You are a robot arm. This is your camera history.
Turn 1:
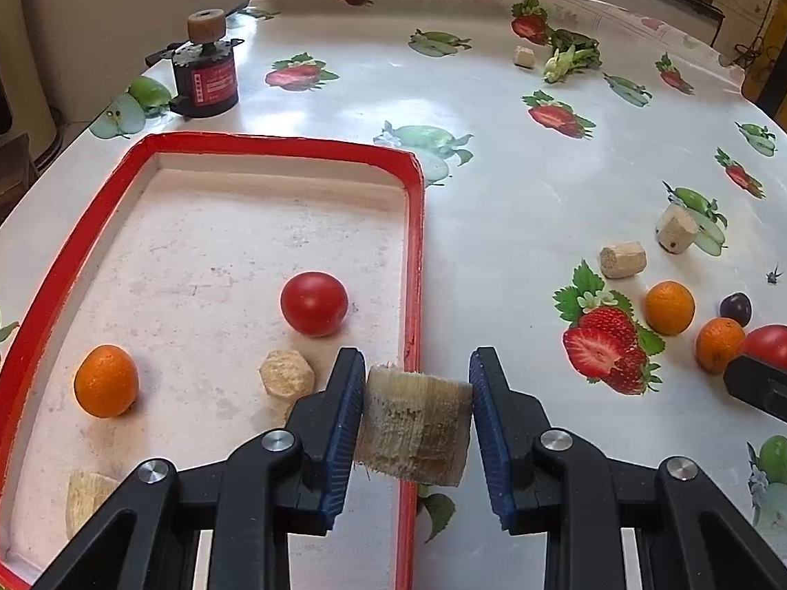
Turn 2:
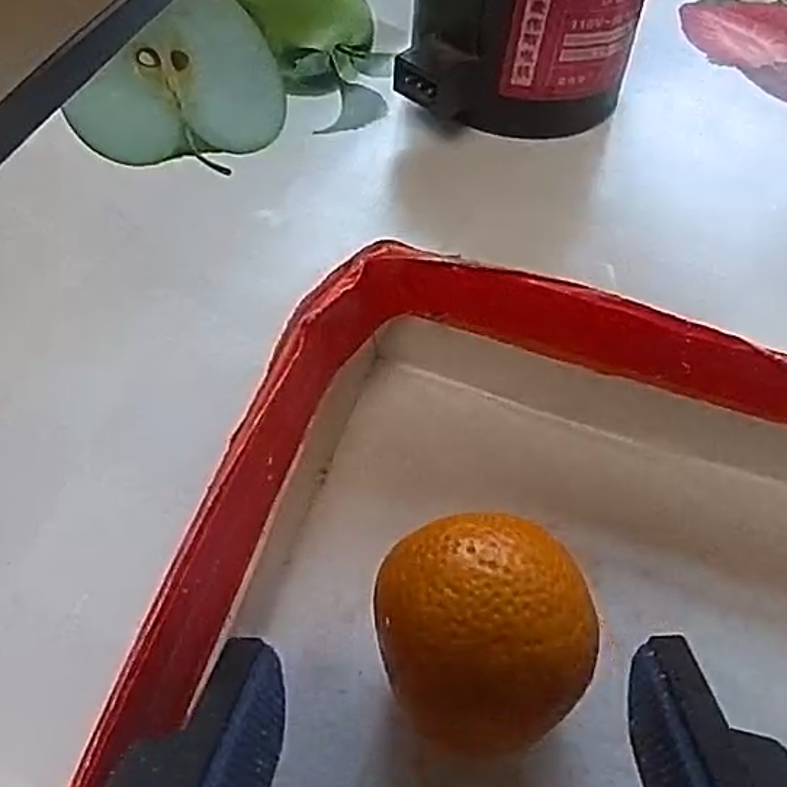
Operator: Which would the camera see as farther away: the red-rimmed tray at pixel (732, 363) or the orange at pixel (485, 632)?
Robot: the red-rimmed tray
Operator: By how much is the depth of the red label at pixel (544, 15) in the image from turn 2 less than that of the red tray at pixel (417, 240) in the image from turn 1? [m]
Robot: 0.043 m
